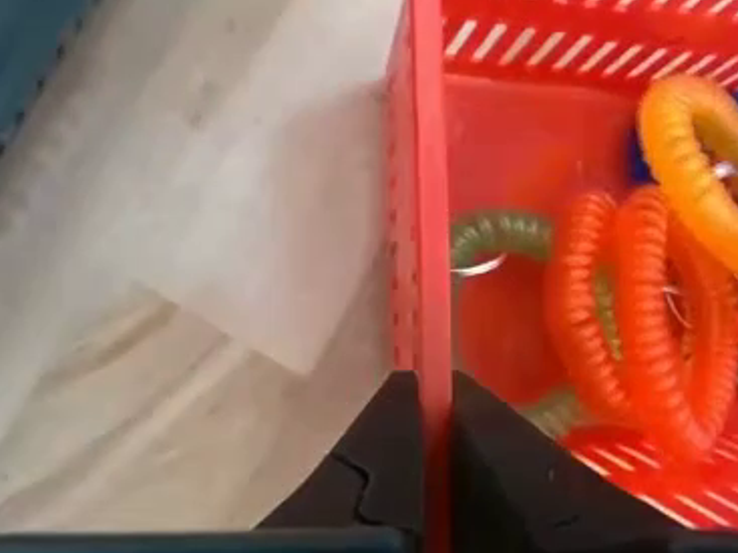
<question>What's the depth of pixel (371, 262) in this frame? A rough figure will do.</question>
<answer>about 6 inches</answer>
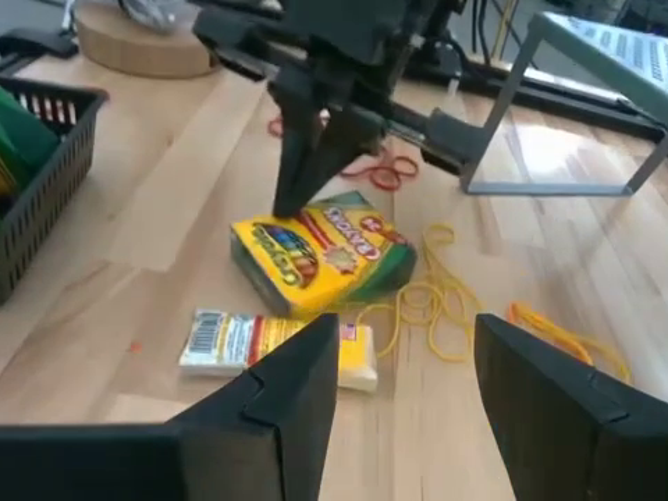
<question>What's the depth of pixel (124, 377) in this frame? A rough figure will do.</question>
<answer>about 9 inches</answer>
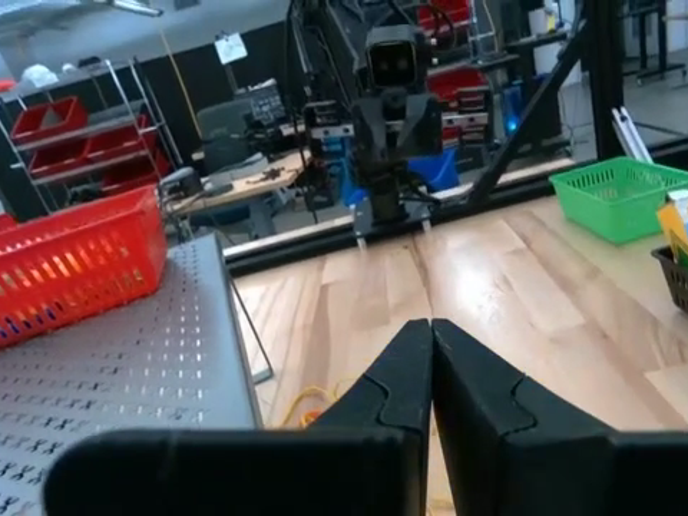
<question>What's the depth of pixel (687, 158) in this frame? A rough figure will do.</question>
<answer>about 27 inches</answer>
